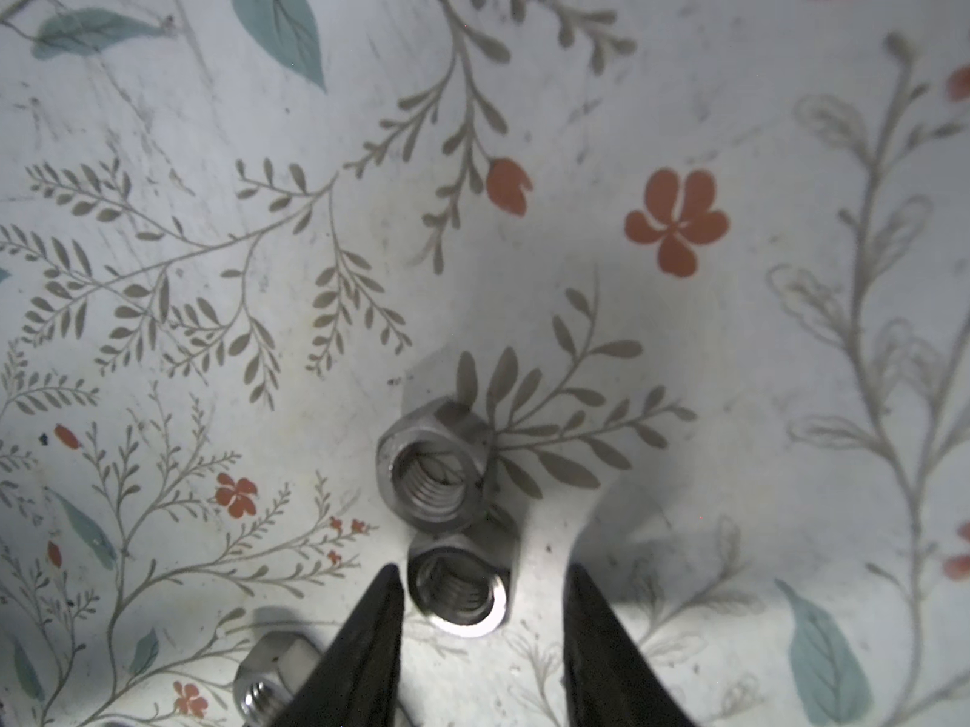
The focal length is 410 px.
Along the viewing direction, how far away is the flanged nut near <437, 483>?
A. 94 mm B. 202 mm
A.

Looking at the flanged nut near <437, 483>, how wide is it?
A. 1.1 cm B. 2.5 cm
B.

